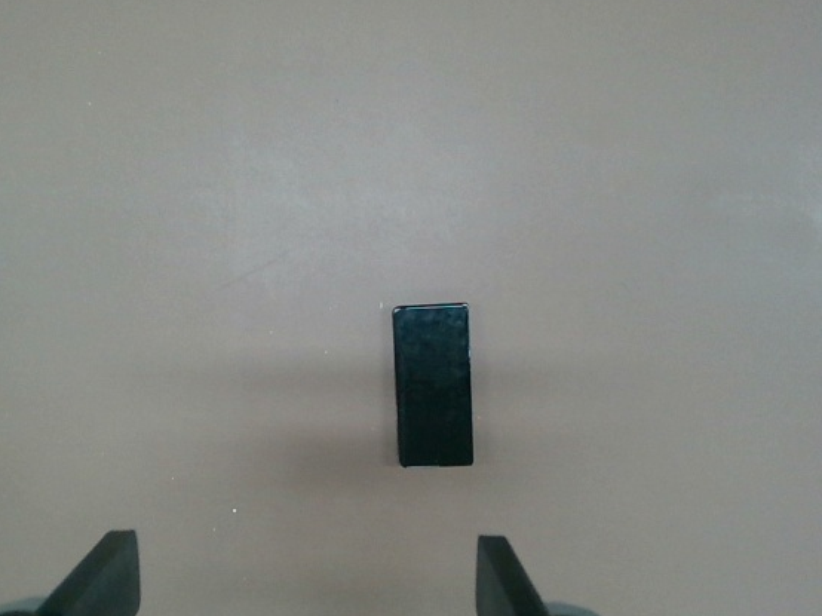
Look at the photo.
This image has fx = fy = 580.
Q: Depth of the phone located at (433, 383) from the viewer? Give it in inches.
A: 21.5 inches
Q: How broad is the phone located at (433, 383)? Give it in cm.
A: 7.1 centimeters
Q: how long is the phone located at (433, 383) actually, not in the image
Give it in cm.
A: 15.4 centimeters
